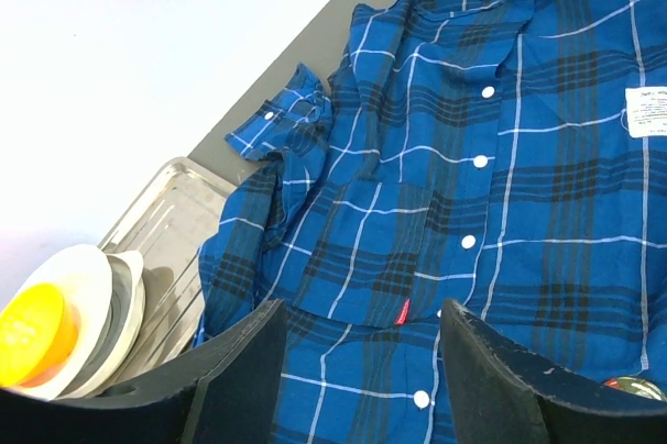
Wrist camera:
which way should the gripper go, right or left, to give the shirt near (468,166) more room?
Left.
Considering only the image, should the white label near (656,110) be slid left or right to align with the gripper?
Left.
